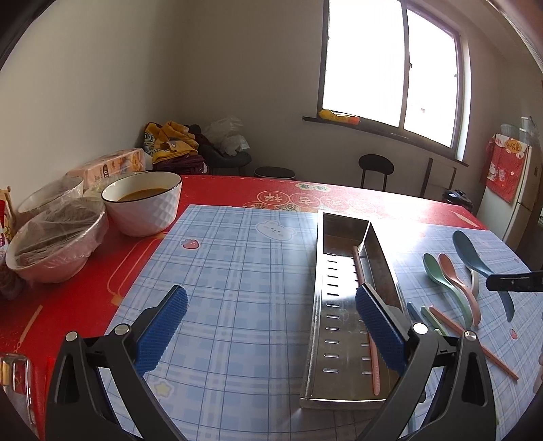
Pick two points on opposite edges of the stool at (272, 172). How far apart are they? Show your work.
Physical size ≈ 22.8 cm
Opposite edges: (254, 171), (294, 174)
Size in pixels = √((294 − 254)² + (174 − 171)²) = 40 px
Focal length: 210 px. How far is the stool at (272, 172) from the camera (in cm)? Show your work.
Distance from the camera = focal length × physical size / size in pixels = 210 × 22.8 / 40 = 119.7 cm
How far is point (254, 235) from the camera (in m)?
0.325
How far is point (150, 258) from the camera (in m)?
0.253
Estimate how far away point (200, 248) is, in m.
0.284
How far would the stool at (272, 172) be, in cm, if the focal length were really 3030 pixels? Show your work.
Distance from the camera = focal length × physical size / size in pixels = 3030 × 22.8 / 40 = 1727.1 cm
